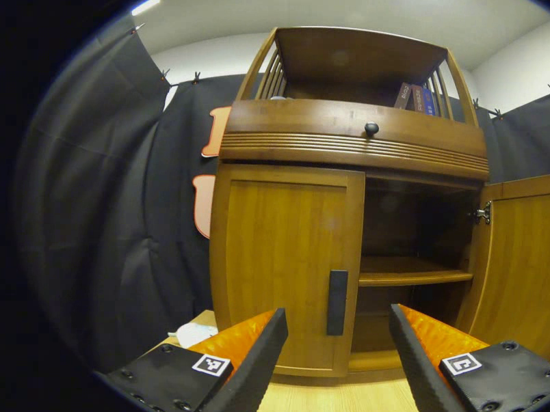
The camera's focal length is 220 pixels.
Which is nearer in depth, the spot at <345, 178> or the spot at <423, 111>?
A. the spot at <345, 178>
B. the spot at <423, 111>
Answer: A
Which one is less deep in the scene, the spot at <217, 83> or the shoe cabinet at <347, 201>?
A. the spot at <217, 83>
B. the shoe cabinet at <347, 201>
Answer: B
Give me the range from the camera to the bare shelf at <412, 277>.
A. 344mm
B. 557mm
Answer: A
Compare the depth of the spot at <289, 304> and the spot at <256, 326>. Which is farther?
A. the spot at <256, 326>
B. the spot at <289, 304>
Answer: B
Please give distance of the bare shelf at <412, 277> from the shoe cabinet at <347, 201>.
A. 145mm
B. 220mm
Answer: B
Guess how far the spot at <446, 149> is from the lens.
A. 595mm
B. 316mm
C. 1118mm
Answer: B
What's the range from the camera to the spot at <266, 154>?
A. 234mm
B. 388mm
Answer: B
